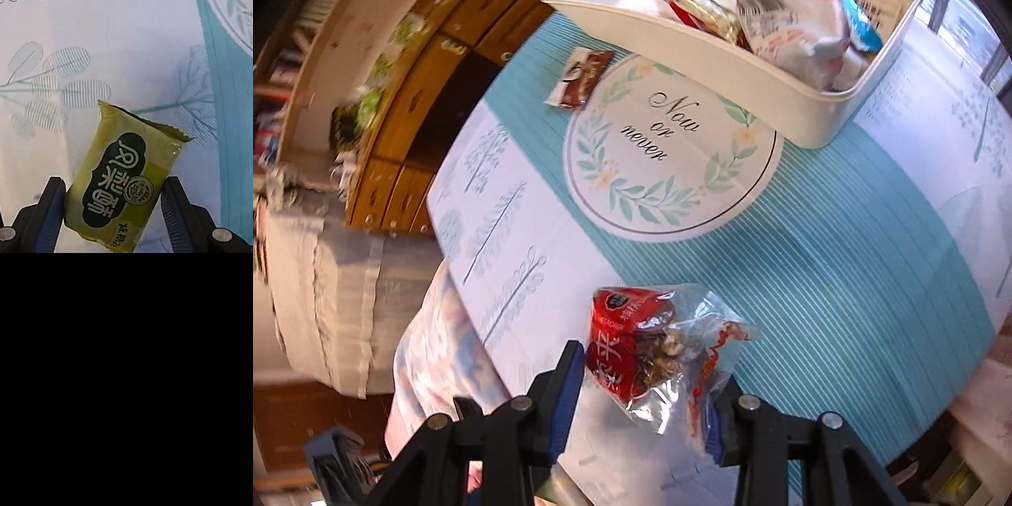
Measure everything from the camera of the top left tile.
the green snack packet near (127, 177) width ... 4 centimetres
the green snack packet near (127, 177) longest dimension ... 6 centimetres
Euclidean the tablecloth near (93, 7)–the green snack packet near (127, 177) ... 16 centimetres
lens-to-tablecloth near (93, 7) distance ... 22 centimetres
